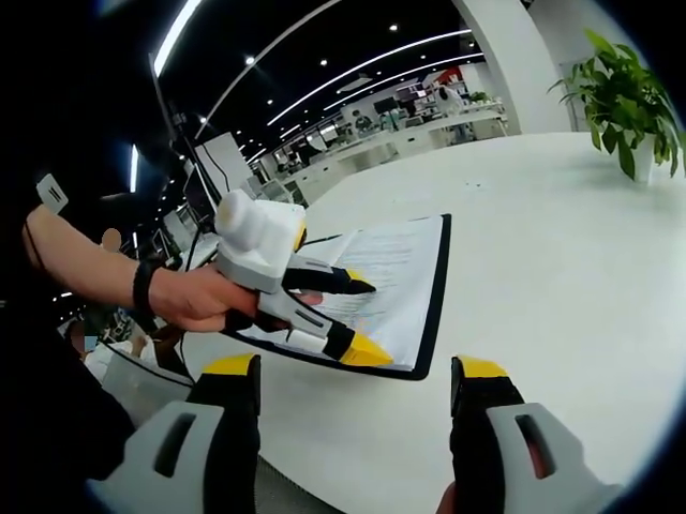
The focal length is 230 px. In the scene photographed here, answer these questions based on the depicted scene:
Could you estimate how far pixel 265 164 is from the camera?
16.595ft

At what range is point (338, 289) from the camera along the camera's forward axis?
27.5 centimetres

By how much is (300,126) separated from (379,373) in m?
6.098

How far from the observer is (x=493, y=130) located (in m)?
3.406

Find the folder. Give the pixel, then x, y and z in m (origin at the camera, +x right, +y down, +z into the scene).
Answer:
(434, 290), at (0.103, 0.036, 0.267)

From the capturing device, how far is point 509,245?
0.263m

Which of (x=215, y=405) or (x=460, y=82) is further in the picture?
(x=460, y=82)

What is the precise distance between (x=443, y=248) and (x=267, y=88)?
5.114m

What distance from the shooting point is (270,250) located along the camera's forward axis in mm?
168

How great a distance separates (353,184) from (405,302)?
82.2cm

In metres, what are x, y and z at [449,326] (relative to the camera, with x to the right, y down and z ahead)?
(0.104, 0.068, 0.219)

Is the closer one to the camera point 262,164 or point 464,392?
point 464,392

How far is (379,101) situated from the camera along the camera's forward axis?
4.737 metres

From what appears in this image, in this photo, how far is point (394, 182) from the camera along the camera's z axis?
2.402 ft

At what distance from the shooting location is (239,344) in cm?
35.9

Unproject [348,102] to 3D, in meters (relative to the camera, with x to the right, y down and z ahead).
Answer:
(-0.077, -4.203, 4.891)

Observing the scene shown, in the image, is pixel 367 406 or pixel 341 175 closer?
pixel 367 406

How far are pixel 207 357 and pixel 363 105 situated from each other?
6311 millimetres
